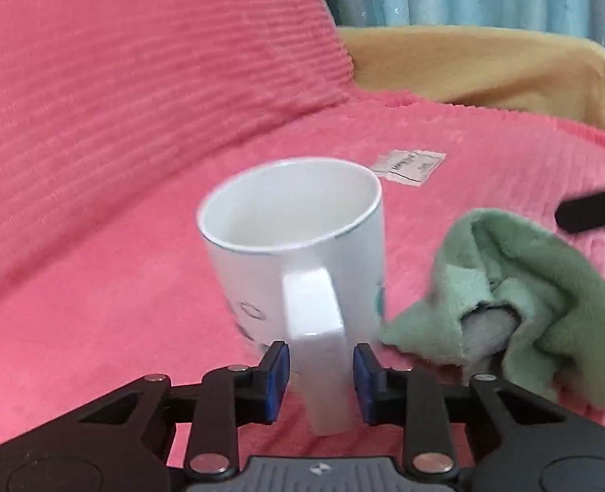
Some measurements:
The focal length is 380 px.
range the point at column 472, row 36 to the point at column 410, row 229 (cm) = 62.7
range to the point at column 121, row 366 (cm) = 31.9
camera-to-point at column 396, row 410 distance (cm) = 9.3
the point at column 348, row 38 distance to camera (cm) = 89.1
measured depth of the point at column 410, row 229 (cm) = 42.7
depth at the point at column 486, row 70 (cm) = 74.3
